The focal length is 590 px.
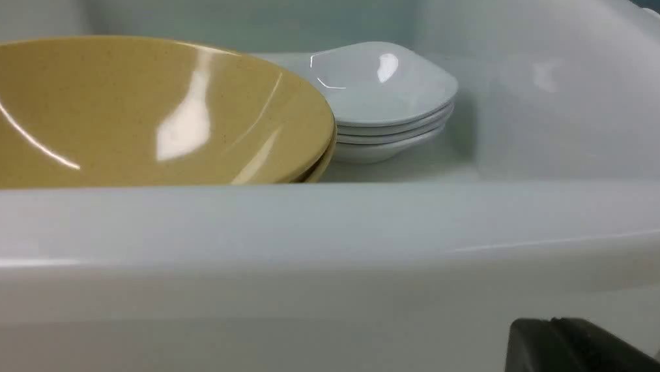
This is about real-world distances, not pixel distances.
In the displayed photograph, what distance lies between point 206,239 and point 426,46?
469 millimetres

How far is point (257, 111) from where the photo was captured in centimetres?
33.9

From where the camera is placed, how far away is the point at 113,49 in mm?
362

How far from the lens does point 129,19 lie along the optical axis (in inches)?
22.95

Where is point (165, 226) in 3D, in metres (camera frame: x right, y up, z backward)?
(-0.038, -0.009, -0.135)

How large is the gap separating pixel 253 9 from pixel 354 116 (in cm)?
25.4

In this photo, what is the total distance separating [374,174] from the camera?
1.342 ft

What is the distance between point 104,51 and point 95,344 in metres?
0.253

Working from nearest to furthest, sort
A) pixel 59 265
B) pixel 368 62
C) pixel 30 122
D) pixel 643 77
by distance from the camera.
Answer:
pixel 59 265, pixel 643 77, pixel 30 122, pixel 368 62

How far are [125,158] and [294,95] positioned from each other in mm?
111

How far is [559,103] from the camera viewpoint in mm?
300

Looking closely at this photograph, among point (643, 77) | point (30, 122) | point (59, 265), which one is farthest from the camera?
point (30, 122)

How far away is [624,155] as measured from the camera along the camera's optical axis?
0.795 ft

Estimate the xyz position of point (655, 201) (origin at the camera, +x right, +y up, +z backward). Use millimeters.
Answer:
(80, -4, -145)

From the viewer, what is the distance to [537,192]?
146mm

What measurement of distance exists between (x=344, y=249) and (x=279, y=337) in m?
0.041

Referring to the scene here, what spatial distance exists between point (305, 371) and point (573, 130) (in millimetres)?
187

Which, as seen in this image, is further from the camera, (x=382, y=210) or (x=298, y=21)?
(x=298, y=21)

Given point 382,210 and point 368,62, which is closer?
point 382,210

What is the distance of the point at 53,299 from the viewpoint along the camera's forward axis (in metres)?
0.124

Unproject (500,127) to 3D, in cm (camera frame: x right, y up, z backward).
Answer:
(10.8, 3.7, -37.6)

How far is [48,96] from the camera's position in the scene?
13.47 inches

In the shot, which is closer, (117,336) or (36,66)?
(117,336)
